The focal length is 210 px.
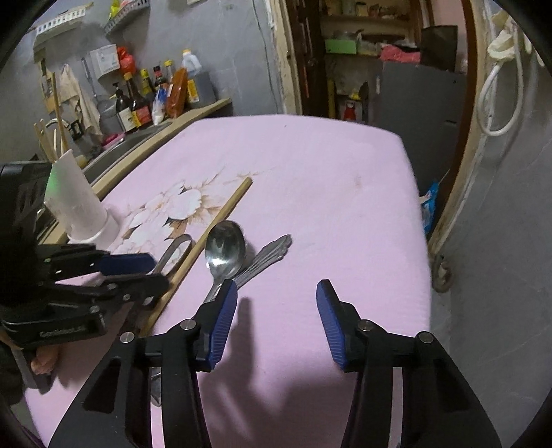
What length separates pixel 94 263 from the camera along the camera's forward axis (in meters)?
0.133

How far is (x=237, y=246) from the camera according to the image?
0.502 feet

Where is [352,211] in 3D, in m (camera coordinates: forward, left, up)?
(0.184, -0.072, 0.017)

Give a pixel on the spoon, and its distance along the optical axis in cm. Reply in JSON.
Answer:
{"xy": [224, 246], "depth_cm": 15.7}

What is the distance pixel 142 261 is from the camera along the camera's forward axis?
0.550 ft

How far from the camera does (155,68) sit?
60.0 centimetres

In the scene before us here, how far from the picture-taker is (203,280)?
0.534ft

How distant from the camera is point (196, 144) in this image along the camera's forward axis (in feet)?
1.175

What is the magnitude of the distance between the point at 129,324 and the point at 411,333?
20.0 centimetres

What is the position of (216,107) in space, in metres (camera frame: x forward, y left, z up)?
(0.643, 0.203, 0.435)

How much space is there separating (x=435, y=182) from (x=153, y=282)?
1.296m

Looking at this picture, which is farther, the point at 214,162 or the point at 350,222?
the point at 214,162

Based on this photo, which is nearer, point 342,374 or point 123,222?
point 342,374

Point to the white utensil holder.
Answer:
[79,211]

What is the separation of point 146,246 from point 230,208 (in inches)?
3.93

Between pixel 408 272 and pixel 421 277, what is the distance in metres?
0.012

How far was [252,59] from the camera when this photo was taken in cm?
55.9

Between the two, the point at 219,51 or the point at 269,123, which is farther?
the point at 219,51

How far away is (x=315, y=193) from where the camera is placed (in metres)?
0.211

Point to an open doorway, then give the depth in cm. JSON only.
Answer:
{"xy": [363, 62], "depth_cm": 125.1}
